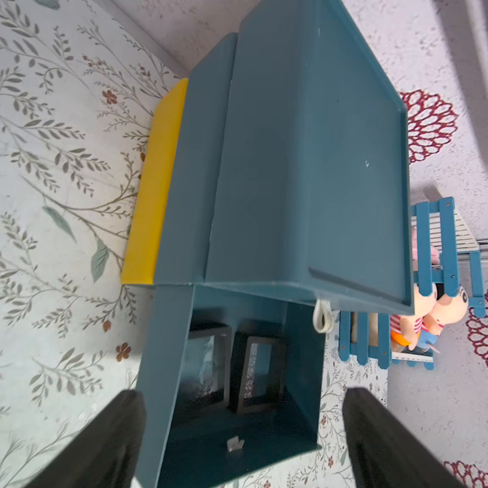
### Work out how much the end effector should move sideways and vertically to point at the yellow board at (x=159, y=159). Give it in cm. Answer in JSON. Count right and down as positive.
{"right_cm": -9.1, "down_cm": -3.0}

